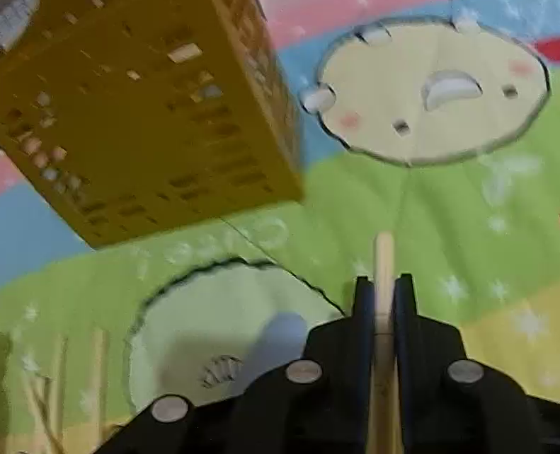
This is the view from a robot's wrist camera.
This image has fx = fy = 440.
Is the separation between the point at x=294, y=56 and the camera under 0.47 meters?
Yes.

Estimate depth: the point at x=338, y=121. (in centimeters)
24.9

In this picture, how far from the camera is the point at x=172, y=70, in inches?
6.9

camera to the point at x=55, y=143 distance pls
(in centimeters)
20.5

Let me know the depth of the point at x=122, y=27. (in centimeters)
15.8

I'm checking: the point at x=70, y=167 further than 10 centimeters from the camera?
Yes.

